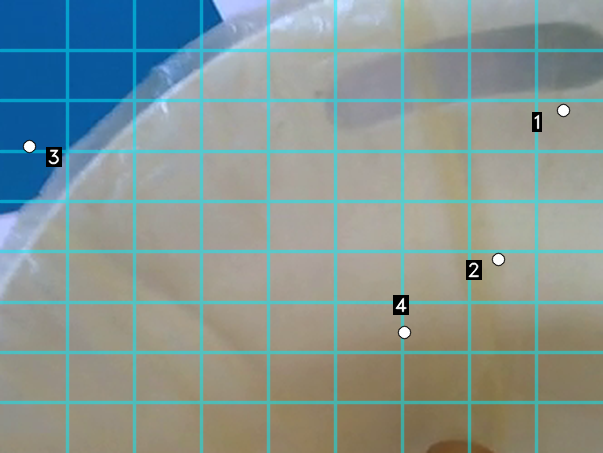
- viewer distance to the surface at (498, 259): 0.303 m
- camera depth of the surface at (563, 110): 0.242 m
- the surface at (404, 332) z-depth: 0.325 m
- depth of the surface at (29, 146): 0.425 m
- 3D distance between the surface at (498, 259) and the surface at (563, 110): 0.079 m
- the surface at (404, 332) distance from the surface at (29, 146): 0.253 m
